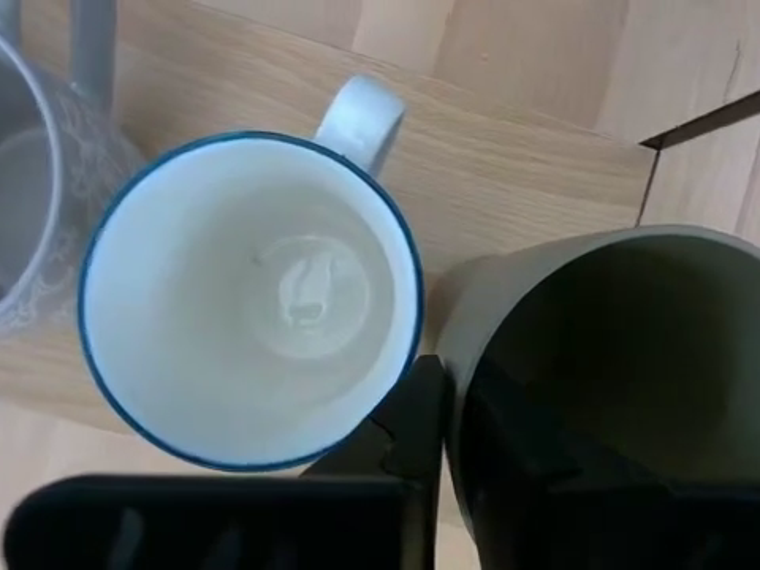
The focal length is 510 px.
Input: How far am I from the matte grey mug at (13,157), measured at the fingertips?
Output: about 21.9 centimeters
